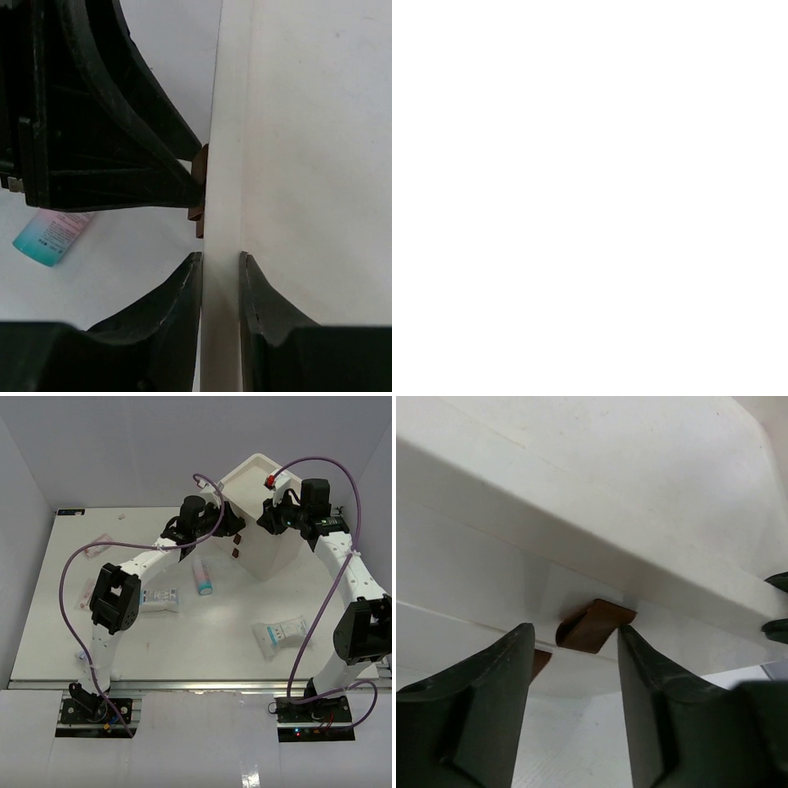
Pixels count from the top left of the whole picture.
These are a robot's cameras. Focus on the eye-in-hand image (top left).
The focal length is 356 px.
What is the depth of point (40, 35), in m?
0.119
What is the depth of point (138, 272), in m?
0.381
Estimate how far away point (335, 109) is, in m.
0.172
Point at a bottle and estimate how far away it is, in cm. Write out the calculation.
Location: (51, 236)
Opposite edges: (34, 215), (71, 244)
Apparent span = √((71 − 34)² + (244 − 215)²) = 47 px
Actual span ≈ 4.4 cm
Distance = focal length × actual span ÷ apparent span = 356 × 4.4 ÷ 47 = 33.3 cm
